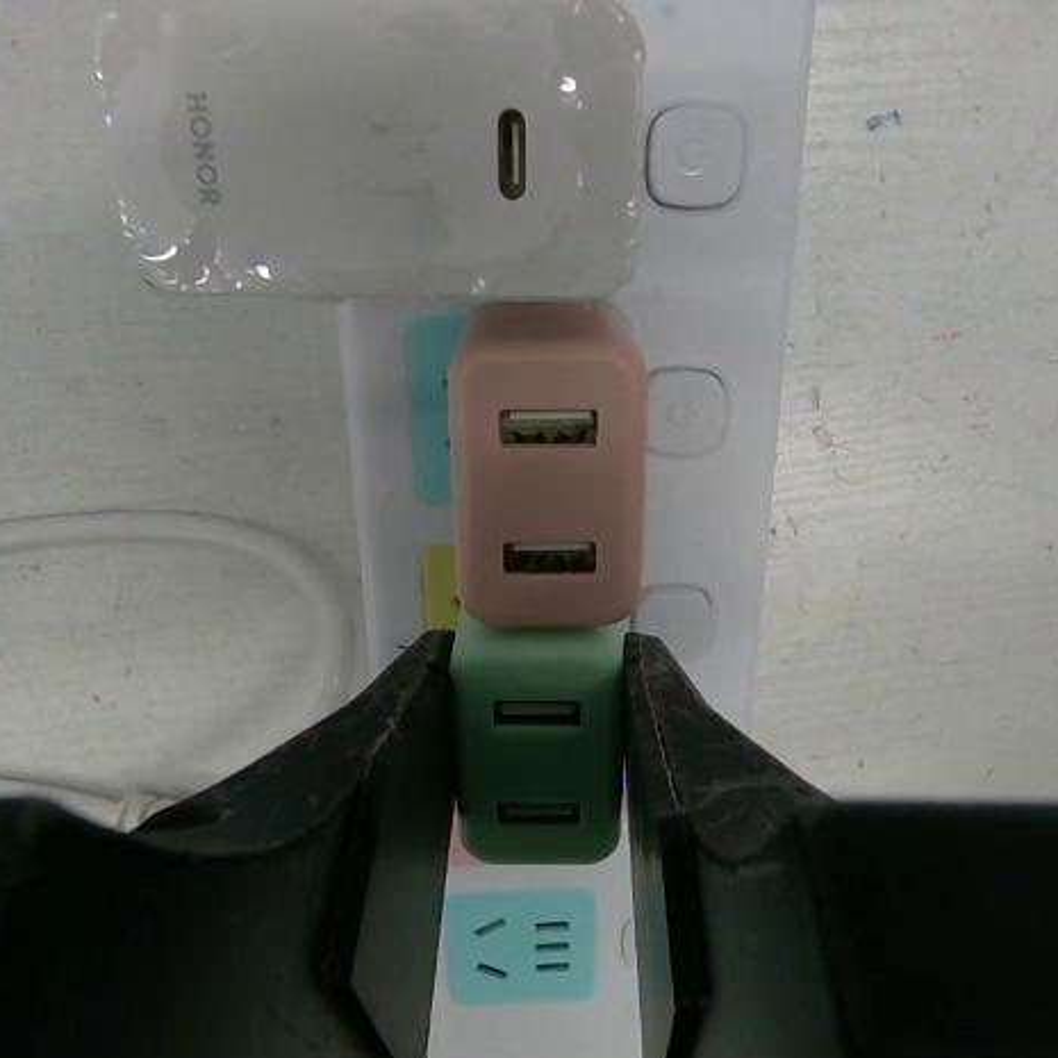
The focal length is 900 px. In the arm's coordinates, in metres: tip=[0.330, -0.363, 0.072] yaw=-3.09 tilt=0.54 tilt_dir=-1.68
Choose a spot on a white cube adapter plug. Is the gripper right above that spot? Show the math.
White cube adapter plug: pixel (333, 149)
Going straight down, the gripper lands at: (544, 654)
Offset right in the image ≈ -0.022 m
Offset up in the image ≈ 0.074 m
Image right, in the arm's axes = (cos(yaw), sin(yaw)) = (cos(-3.09), sin(-3.09)) = (-0.999, -0.052)
Image up, in the arm's axes = (-sin(yaw), cos(yaw)) = (0.052, -0.999)
Move = offset right × image right + offset up × image up = -0.022 × (-0.999, -0.052) + 0.074 × (0.052, -0.999) = (0.026, -0.073) m
New position = tip + move = (0.330, -0.363) + (0.026, -0.073) = (0.356, -0.436) m
Length of the move = √(0.026² + (-0.073)²) = 0.077 m
Lined up (within 0.02 m)? 0.077 ≥ 0.02, so no
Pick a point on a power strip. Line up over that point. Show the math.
Power strip: pixel (708, 296)
Going straight down, the gripper lands at: (544, 654)
Offset right in the image ≈ 0.030 m
Offset up in the image ≈ 0.056 m
Image right, in the arm's axes = (cos(yaw), sin(yaw)) = (cos(-3.09), sin(-3.09)) = (-0.999, -0.052)
Image up, in the arm's axes = (-sin(yaw), cos(yaw)) = (0.052, -0.999)
Move = offset right × image right + offset up × image up = 0.030 × (-0.999, -0.052) + 0.056 × (0.052, -0.999) = (-0.027, -0.058) m
New position = tip + move = (0.330, -0.363) + (-0.027, -0.058) = (0.303, -0.421) m
Length of the move = √((-0.027)² + (-0.058)²) = 0.064 m
Lined up to begin with (within 0.02 m)? 0.064 ≥ 0.02, so no
